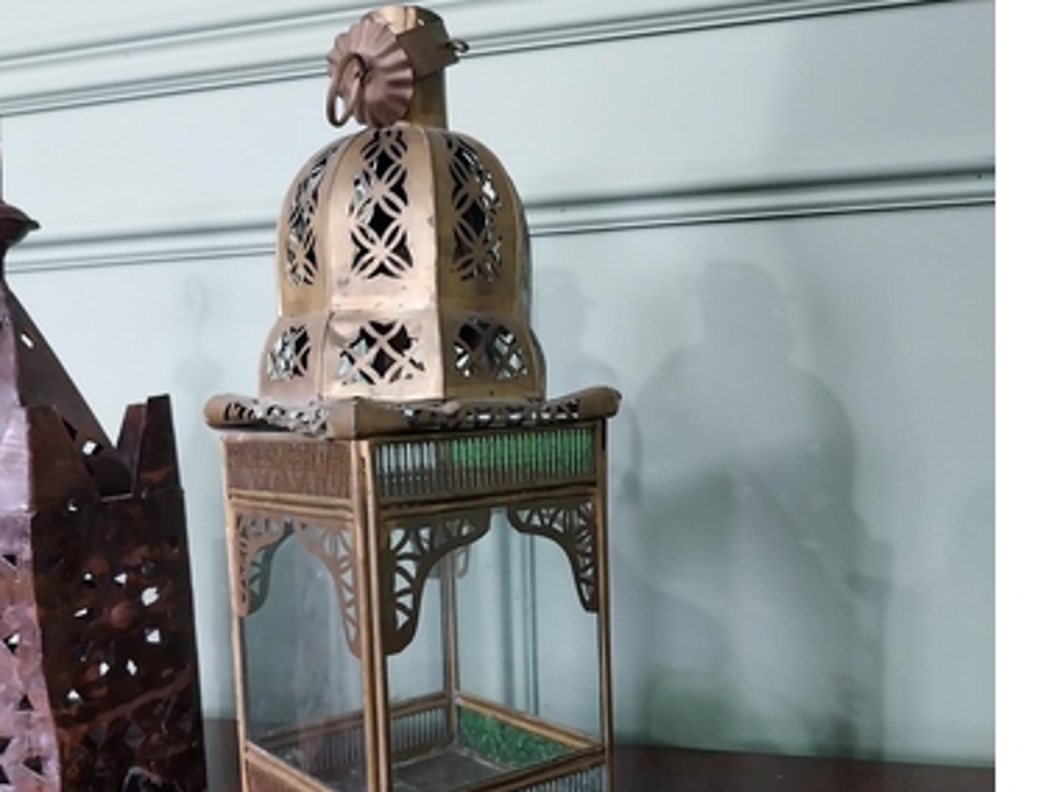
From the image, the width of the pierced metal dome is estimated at 11 centimeters.
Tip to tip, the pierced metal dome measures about 18 centimeters.
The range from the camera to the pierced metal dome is 67 centimeters.
